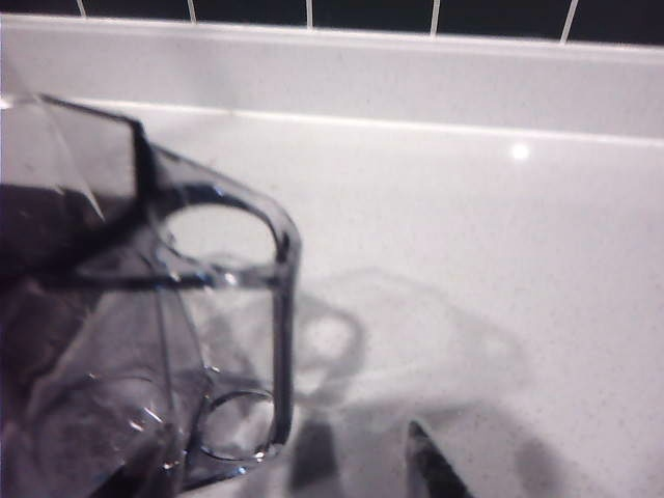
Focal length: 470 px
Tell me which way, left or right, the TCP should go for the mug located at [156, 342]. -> left
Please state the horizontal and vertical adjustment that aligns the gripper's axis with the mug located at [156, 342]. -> 6.2 cm left, 4.3 cm down
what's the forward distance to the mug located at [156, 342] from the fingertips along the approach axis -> 7.1 cm
